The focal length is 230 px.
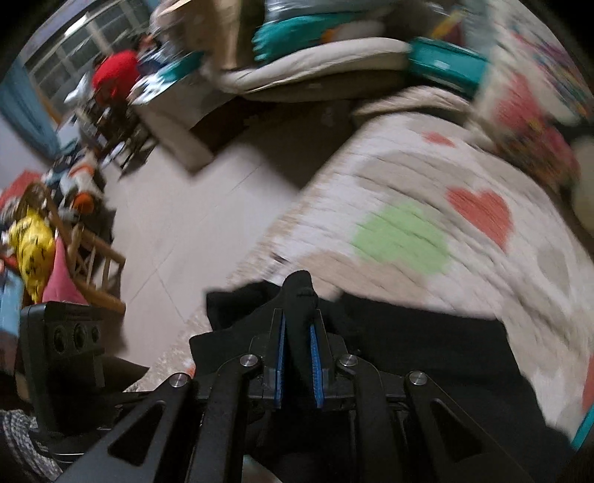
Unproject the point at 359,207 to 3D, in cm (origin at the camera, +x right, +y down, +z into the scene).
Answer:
(7.2, -5.3, 24.0)

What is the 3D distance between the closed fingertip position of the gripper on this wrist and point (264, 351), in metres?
0.042

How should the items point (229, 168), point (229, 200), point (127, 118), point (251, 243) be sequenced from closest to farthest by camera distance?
point (251, 243), point (229, 200), point (229, 168), point (127, 118)

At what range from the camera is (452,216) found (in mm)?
197

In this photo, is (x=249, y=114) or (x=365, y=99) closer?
(x=365, y=99)

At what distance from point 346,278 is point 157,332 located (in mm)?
735

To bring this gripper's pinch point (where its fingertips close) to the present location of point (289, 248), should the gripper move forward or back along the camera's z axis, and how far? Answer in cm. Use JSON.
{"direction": "forward", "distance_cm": 12.0}

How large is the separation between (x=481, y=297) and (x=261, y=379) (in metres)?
0.211

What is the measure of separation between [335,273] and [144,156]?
1.790m

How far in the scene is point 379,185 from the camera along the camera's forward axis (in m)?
0.243

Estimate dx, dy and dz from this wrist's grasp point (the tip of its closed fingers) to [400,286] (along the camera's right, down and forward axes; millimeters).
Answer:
(95, -9, 60)

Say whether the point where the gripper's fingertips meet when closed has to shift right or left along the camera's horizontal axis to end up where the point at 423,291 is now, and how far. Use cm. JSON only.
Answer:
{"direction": "right", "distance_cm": 11.6}

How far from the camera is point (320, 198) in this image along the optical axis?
0.884 feet

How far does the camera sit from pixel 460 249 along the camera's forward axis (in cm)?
18.4

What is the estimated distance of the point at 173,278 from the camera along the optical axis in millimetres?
738

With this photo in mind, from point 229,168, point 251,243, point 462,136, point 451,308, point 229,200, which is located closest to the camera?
point 451,308

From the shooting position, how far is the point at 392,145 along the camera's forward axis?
266 millimetres

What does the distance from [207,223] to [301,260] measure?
67.7 cm

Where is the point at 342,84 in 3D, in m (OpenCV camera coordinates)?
(0.089, -0.315, 0.326)

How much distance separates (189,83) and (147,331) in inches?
40.12

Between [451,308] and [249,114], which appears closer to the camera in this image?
[451,308]

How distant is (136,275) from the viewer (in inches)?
31.82

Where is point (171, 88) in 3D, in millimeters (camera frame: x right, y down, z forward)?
(-510, -699, 661)

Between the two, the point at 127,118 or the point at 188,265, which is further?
the point at 127,118

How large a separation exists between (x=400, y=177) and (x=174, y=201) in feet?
3.249

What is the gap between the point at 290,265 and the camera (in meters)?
0.236

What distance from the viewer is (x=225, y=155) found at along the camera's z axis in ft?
3.250
